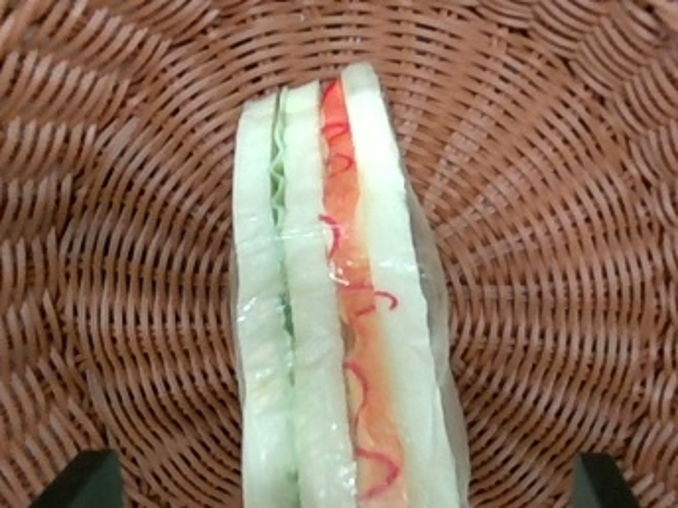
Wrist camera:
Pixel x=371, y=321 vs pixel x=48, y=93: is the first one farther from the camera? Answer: no
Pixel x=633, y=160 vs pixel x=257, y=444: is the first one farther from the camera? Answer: yes
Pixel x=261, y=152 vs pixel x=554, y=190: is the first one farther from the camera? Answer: no
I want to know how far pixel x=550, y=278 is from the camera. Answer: 27 centimeters
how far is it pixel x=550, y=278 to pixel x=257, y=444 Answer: 14 centimeters
